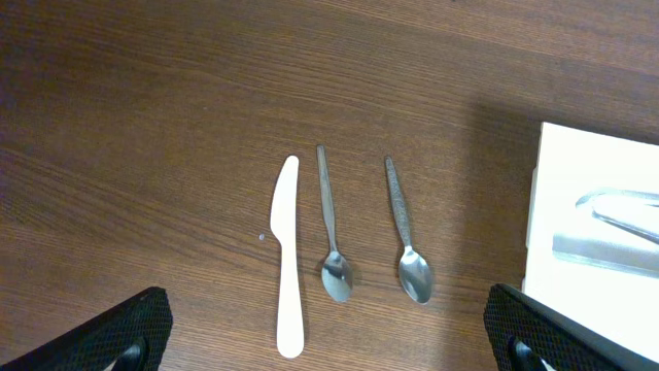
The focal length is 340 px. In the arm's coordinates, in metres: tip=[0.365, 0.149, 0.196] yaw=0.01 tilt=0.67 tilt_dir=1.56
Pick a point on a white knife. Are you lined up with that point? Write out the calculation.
White knife: pixel (282, 214)
Spot straight below the gripper: (324, 273)
Gap right in the picture: about -0.038 m
Gap up in the picture: about 0.051 m
Picture right, in the arm's axes = (cos(yaw), sin(yaw)) = (cos(0.01), sin(0.01)) = (1.000, 0.010)
Picture up, in the arm's axes = (-sin(yaw), cos(yaw)) = (-0.010, 1.000)
Move = gap right * picture right + gap up * picture up = -0.038 * (1.000, 0.010) + 0.051 * (-0.010, 1.000) = (-0.039, 0.051) m
New position = tip + move = (0.365, 0.149) + (-0.039, 0.051) = (0.326, 0.200) m
Distance to move = sqrt((-0.039)^2 + 0.051^2) = 0.064 m
Lined up (within 0.02 m)? 0.064 >= 0.02, so no
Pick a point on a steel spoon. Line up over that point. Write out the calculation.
Steel spoon: pixel (415, 272)
Spot straight below the gripper: (324, 273)
Gap right in the picture: about 0.081 m
Gap up in the picture: about 0.001 m
Picture right, in the arm's axes = (cos(yaw), sin(yaw)) = (cos(0.01), sin(0.01)) = (1.000, 0.010)
Picture up, in the arm's axes = (-sin(yaw), cos(yaw)) = (-0.010, 1.000)
Move = gap right * picture right + gap up * picture up = 0.081 * (1.000, 0.010) + 0.001 * (-0.010, 1.000) = (0.081, 0.002) m
New position = tip + move = (0.365, 0.149) + (0.081, 0.002) = (0.446, 0.151) m
Distance to move = sqrt(0.081^2 + 0.002^2) = 0.081 m
Lined up before the move (within 0.02 m)? 0.081 >= 0.02, so no
